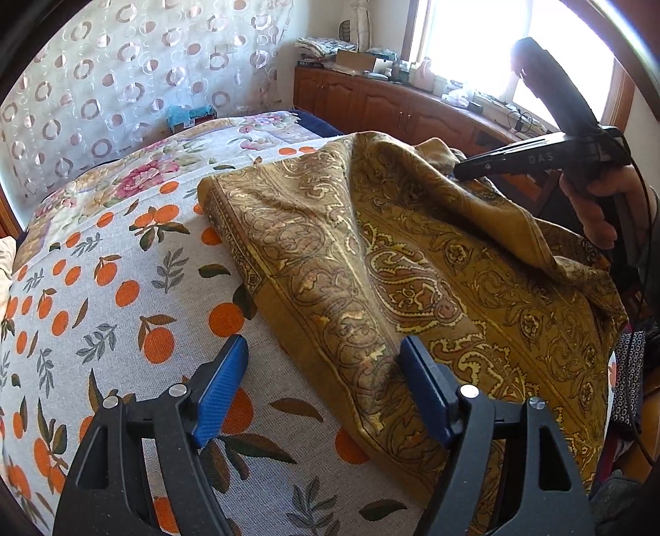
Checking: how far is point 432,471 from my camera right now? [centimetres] 7.1 cm.
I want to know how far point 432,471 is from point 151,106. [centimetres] 197.0 cm.
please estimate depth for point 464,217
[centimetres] 16.6 cm.
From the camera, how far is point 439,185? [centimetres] 17.1 cm.
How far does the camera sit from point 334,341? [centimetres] 10.0 cm.
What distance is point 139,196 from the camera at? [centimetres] 18.8 cm.
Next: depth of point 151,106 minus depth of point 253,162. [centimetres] 85.9 cm.
